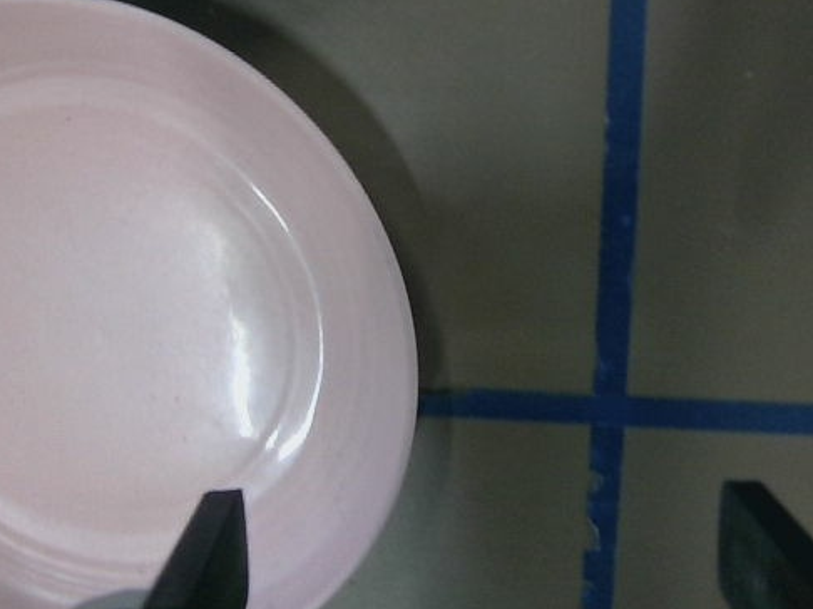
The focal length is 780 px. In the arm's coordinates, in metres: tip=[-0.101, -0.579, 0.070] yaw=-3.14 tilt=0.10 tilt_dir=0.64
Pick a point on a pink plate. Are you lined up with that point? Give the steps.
Pink plate: pixel (143, 310)
Where the gripper would land: (481, 371)
Gap right in the image ≈ -0.103 m
Gap up in the image ≈ 0.019 m
Image right, in the arm's axes = (cos(yaw), sin(yaw)) = (cos(-3.14), sin(-3.14)) = (-1.000, -0.002)
Image up, in the arm's axes = (-sin(yaw), cos(yaw)) = (0.002, -1.000)
Move = gap right × image right + gap up × image up = -0.103 × (-1.000, -0.002) + 0.019 × (0.002, -1.000) = (0.103, -0.019) m
Goal = tip + move = (-0.101, -0.579) + (0.103, -0.019) = (0.002, -0.598) m
Length of the move = √(0.103² + (-0.019)²) = 0.105 m
Lined up (within 0.02 m)? 0.105 ≥ 0.02, so no
